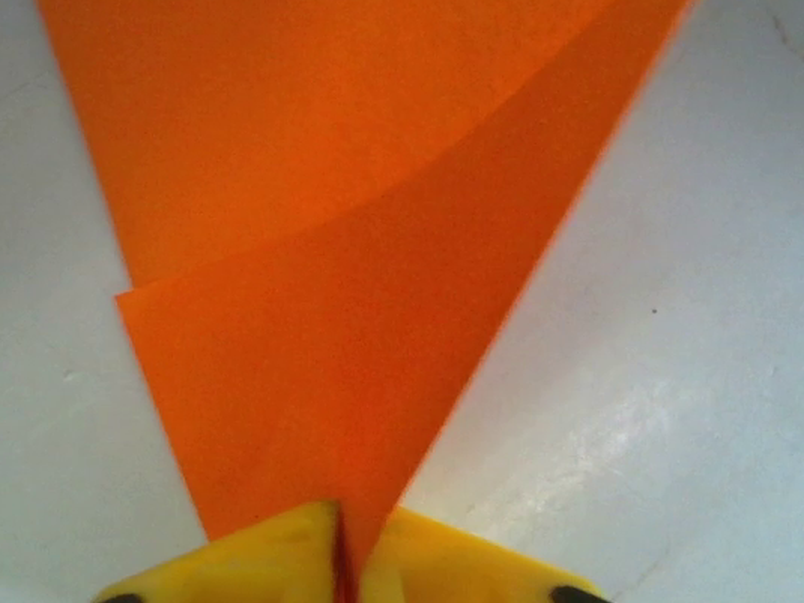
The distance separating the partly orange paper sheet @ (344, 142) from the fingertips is 6 cm.
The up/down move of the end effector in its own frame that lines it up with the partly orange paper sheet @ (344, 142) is 6 cm up.
